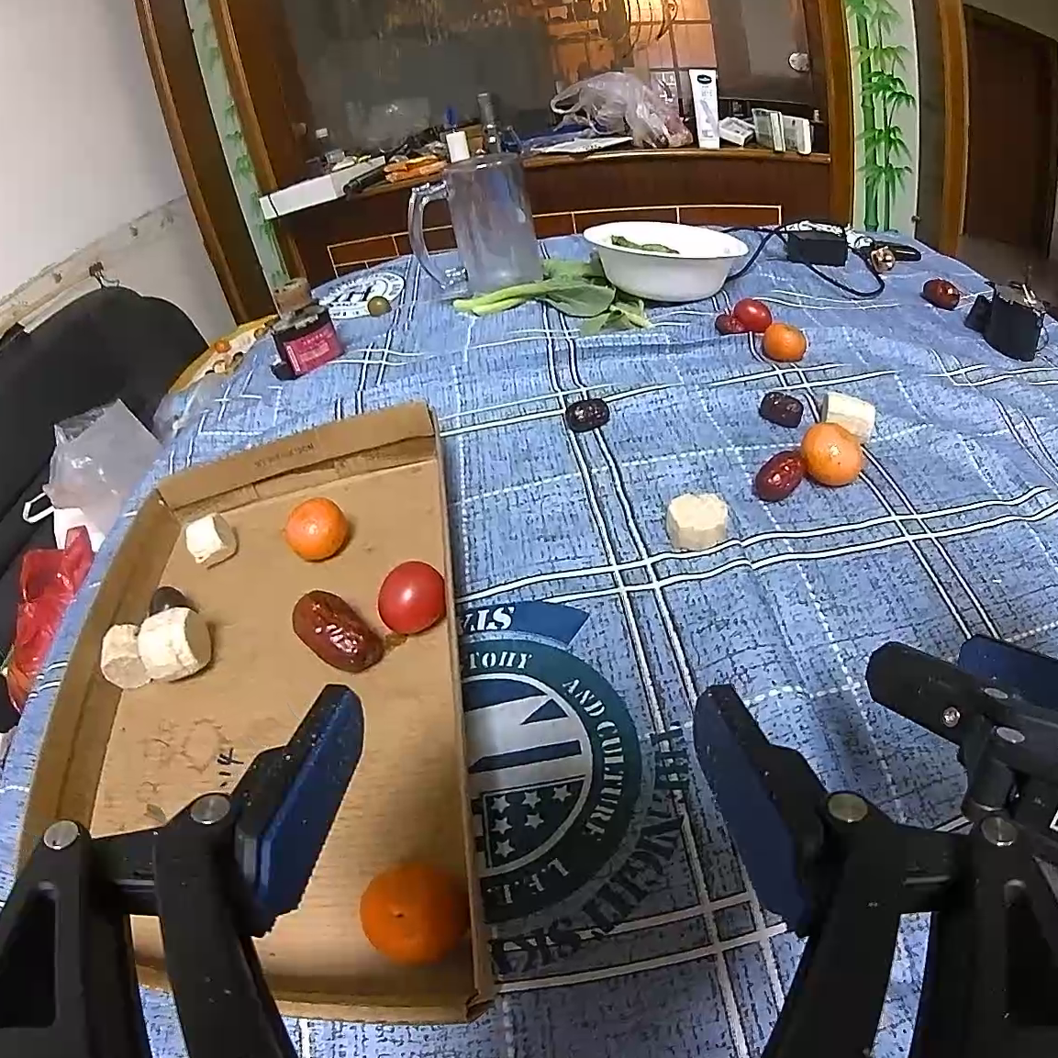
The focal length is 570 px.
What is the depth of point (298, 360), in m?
0.463
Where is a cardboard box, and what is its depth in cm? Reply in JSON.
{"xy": [121, 759], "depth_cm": 21.0}
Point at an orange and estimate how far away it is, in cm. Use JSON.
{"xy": [412, 908], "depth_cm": 13.8}
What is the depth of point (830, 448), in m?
0.262
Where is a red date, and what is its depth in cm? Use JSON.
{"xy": [326, 622], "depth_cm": 22.6}
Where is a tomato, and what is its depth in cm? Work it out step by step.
Pixel: (412, 593)
Edges: (412, 561), (412, 633)
Size in the image = 633 - 561 = 72 px
Actual size ≈ 3.1 cm
Depth = focal length × actual size / size in the image = 570 × 3.1 / 72 = 24.5 cm
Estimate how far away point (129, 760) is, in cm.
20.9
